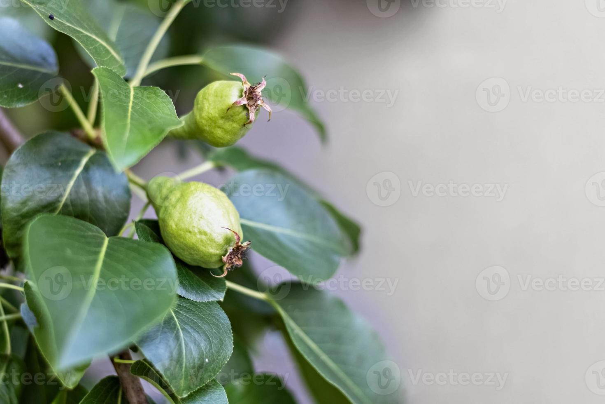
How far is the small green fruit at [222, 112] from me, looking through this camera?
225 millimeters

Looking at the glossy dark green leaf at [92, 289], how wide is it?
44 millimeters

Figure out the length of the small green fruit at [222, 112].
39 millimeters

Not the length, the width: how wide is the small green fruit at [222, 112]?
23 millimeters

